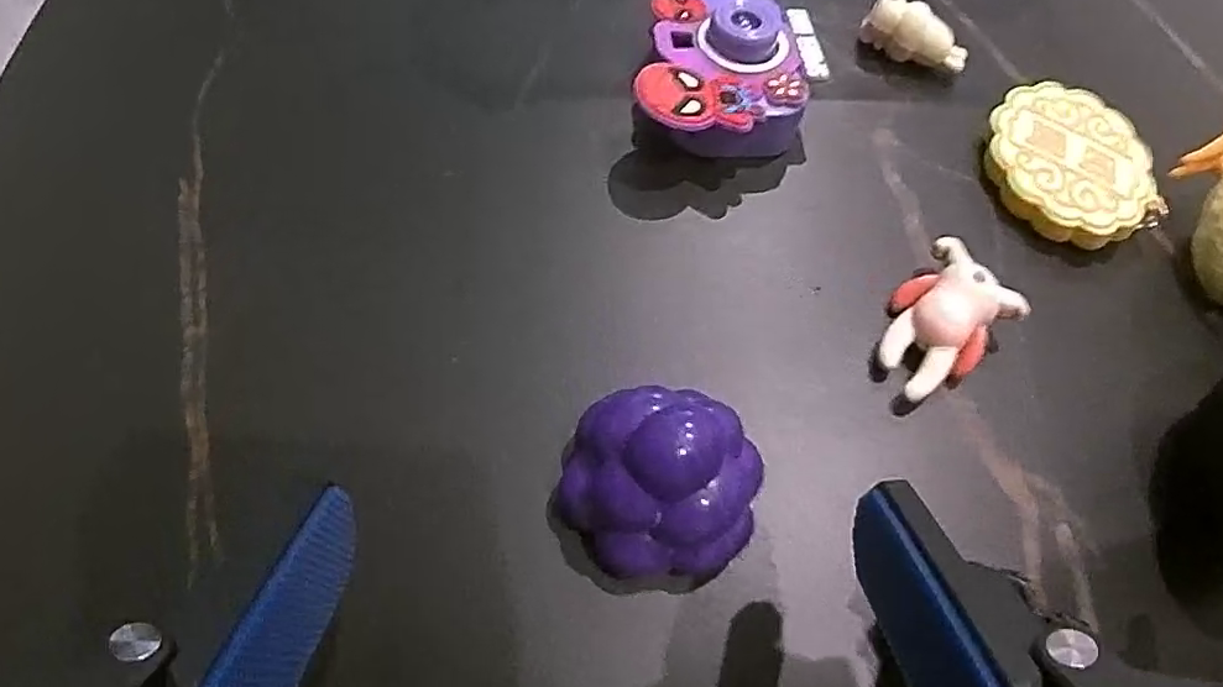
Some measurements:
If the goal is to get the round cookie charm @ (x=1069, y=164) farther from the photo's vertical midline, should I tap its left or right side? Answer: left
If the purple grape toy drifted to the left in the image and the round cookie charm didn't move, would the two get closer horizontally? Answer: no
